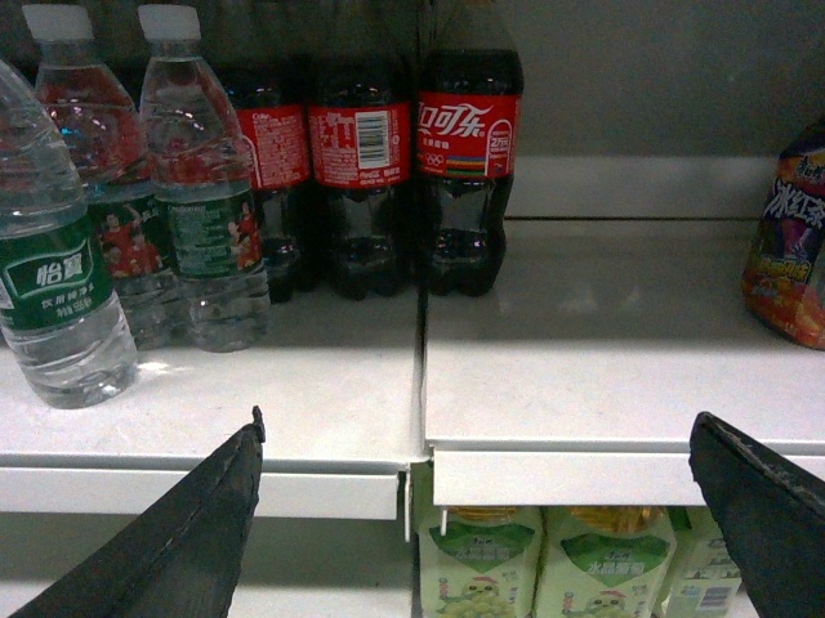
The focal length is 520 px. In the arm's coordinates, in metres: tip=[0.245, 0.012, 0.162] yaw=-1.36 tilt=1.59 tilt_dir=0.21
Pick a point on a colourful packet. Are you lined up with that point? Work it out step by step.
Colourful packet: pixel (789, 246)
Where the gripper would land if lowered vertically: below the image
Error right in the image ≈ 0.249 m
Error up in the image ≈ 0.270 m
Image right, in the arm's axes = (cos(yaw), sin(yaw)) = (cos(-1.36), sin(-1.36)) = (0.209, -0.978)
Image up, in the arm's axes = (-sin(yaw), cos(yaw)) = (0.978, 0.209)
Move = error right × image right + error up × image up = 0.249 × (0.209, -0.978) + 0.270 × (0.978, 0.209) = (0.316, -0.187) m
Target = tip + move = (0.245, 0.012) + (0.316, -0.187) = (0.561, -0.175) m
Distance to move = √(0.316² + (-0.187)²) = 0.367 m
Lined up (within 0.02 m)? 0.367 ≥ 0.02, so no
